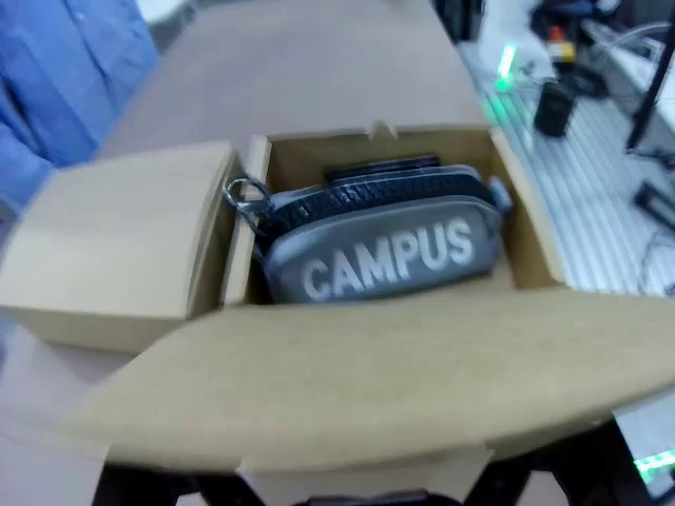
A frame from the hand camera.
the spot at (490, 20) camera depth	70.0 cm
distance between the spot at (168, 306) and the spot at (272, 66)	50.7 cm
farther from viewpoint the spot at (406, 200) vs the spot at (272, 66)	the spot at (272, 66)
closer one (the spot at (168, 306), the spot at (230, 154))	the spot at (168, 306)
the spot at (407, 254) z distance from camera	28.8 cm
the spot at (389, 221) observed depth	27.8 cm
distance the spot at (230, 154) to the spot at (389, 221)	16.4 cm
